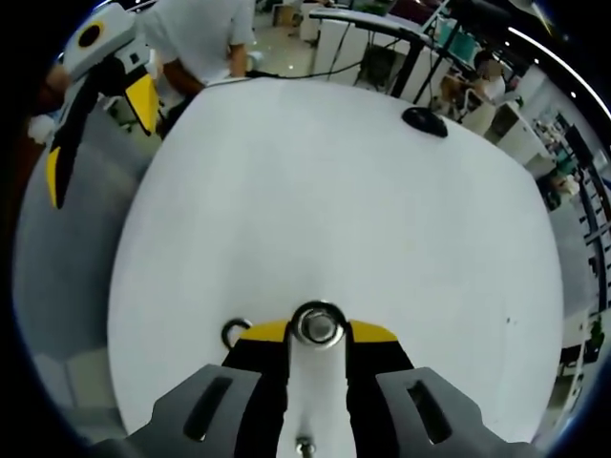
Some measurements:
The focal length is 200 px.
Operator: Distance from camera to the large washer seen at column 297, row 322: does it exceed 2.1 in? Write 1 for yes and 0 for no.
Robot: 1
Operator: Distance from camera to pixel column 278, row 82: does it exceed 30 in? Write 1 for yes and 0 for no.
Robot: 0
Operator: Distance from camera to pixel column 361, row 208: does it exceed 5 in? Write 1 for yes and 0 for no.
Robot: 1
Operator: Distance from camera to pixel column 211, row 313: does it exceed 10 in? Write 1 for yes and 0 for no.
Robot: 0
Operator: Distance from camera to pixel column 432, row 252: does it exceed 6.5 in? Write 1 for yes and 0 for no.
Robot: 1
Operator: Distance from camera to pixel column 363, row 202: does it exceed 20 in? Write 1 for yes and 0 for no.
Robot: 0
